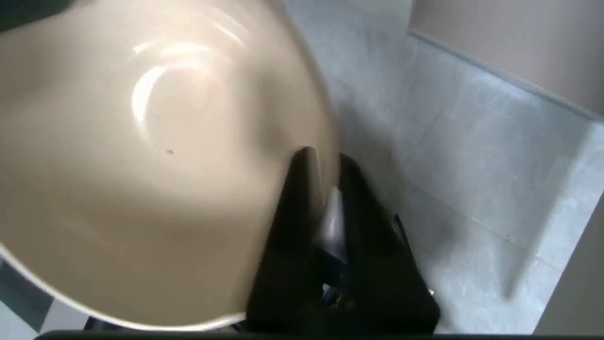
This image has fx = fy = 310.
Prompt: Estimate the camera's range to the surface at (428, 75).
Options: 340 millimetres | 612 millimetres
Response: 612 millimetres

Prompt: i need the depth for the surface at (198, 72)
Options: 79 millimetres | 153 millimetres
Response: 153 millimetres

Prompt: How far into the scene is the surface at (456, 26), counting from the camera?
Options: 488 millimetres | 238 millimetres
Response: 488 millimetres

